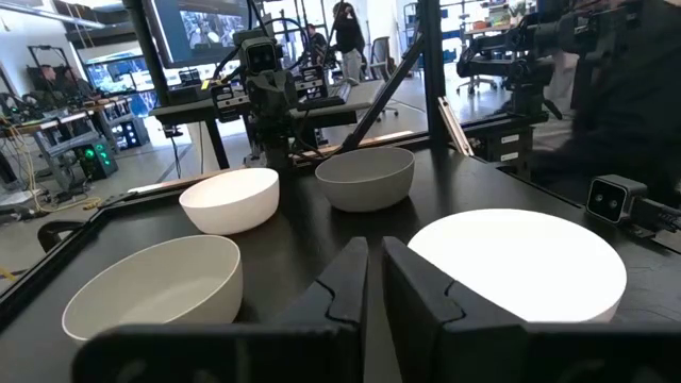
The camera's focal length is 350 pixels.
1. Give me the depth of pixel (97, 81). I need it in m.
Approximately 4.561 m.
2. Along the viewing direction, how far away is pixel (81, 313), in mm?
Approximately 322 mm.
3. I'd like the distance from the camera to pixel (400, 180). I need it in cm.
Approximately 51.3 cm.
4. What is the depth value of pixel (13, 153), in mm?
Approximately 3837 mm.
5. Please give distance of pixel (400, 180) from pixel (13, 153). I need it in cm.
Approximately 506.7 cm.
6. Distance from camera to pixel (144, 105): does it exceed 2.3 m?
Yes.
